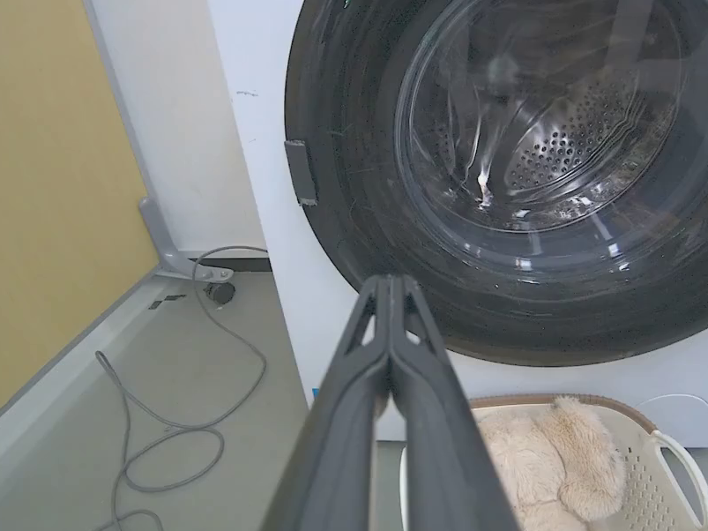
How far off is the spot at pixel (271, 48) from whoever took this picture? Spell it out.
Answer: Fifteen inches
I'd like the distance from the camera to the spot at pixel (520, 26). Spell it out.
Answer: Fourteen inches
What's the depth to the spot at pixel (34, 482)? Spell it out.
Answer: Thirty inches
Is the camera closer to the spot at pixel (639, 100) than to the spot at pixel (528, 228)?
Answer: Yes
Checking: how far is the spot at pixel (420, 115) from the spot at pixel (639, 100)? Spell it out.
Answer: Eight inches
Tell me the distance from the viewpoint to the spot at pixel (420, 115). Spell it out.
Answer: Seventeen inches
